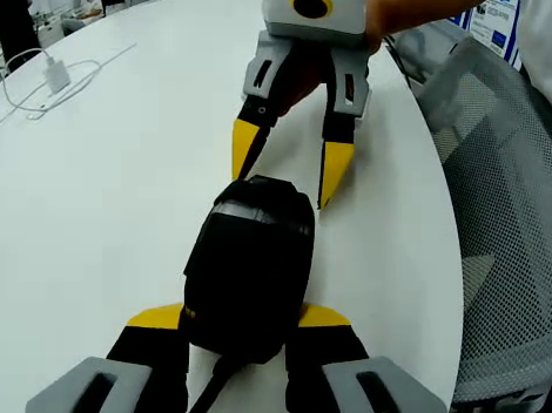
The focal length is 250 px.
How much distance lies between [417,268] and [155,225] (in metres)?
0.216

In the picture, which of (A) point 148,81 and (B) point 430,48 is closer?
(A) point 148,81

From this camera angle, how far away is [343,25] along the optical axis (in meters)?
0.131

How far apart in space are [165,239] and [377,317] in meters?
0.167

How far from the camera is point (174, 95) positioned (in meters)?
0.279

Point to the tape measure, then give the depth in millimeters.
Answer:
(250, 263), 80 millimeters

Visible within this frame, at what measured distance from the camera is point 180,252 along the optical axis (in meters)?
0.168

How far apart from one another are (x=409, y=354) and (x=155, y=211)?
0.229 metres

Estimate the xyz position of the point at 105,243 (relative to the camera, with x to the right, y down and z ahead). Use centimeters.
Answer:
(-13.3, 3.2, 16.1)

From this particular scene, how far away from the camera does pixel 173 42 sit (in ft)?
1.337

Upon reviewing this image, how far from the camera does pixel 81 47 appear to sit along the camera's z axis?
0.443 m

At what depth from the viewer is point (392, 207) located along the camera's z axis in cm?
21.3

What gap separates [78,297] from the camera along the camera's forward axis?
0.133 metres

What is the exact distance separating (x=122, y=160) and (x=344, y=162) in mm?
205

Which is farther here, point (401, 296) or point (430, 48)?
point (430, 48)

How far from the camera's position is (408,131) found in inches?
11.19

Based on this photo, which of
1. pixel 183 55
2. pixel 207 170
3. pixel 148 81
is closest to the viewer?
pixel 207 170

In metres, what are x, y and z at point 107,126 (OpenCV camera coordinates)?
(-0.201, -0.095, 0.238)
